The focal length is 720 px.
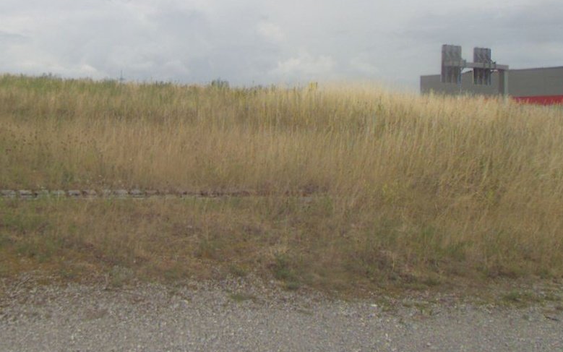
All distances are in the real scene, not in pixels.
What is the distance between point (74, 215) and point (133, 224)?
2.10 feet

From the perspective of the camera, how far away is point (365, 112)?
56.7 feet

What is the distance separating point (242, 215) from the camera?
7.52m

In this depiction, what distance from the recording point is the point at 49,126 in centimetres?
1415

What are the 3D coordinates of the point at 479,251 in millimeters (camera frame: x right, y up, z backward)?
(2001, -733, -7814)

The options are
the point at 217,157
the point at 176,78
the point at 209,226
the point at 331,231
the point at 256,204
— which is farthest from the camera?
the point at 176,78

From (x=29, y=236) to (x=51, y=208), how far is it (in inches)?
37.8

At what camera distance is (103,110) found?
18.5 m

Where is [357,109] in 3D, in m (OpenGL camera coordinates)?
(1.98, 1.72, -19.68)

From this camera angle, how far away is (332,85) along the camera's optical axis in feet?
70.0

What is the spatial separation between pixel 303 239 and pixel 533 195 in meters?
3.91

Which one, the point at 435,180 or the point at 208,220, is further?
the point at 435,180

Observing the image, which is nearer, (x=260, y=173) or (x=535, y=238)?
(x=535, y=238)

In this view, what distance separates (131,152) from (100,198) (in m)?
3.61

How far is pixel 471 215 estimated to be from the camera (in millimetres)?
8948

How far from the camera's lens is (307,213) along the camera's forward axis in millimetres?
7952

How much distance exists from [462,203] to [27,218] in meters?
5.19

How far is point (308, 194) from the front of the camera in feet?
30.0

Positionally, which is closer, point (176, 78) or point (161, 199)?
point (161, 199)

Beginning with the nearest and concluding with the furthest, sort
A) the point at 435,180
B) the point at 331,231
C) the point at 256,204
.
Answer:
the point at 331,231 < the point at 256,204 < the point at 435,180

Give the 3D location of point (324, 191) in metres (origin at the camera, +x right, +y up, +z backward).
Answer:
(0.49, -0.18, -8.86)

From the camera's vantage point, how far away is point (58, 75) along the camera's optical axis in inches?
1181

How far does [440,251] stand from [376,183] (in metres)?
2.21
